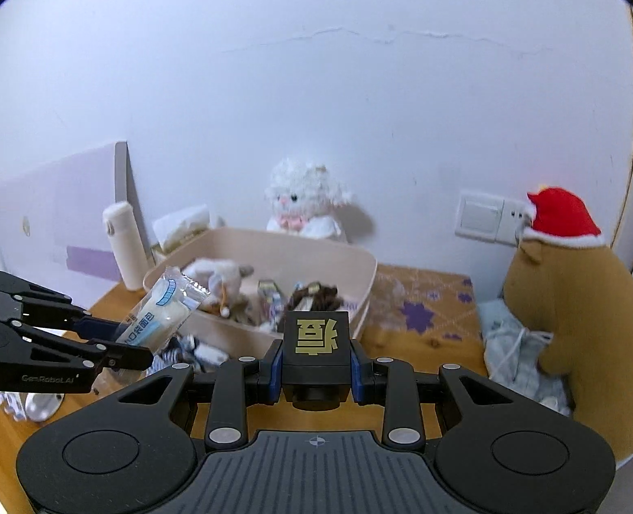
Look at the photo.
Question: Judging from the image, how far is the spot at x=234, y=183 from the spot at x=185, y=416 (millimeters)?
Answer: 598 millimetres.

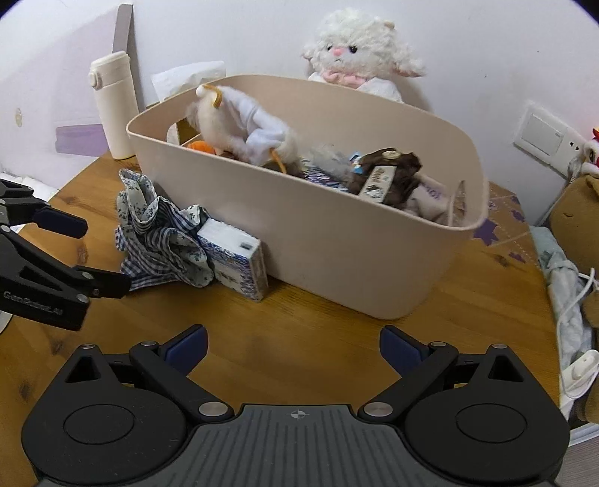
Question: Judging from the image, how far is the spot at x=338, y=72 from the spot at x=240, y=204 (millimeters)?
Answer: 246 millimetres.

